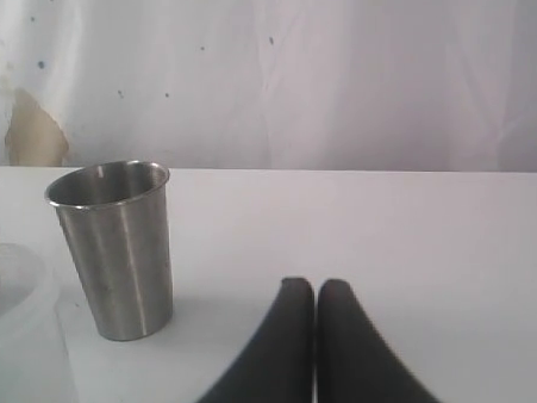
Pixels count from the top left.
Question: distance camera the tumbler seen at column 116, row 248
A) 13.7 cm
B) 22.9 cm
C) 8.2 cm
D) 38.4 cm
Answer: D)

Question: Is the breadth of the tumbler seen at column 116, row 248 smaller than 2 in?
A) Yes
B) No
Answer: B)

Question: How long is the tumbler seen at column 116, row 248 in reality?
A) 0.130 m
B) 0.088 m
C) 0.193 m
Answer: A)

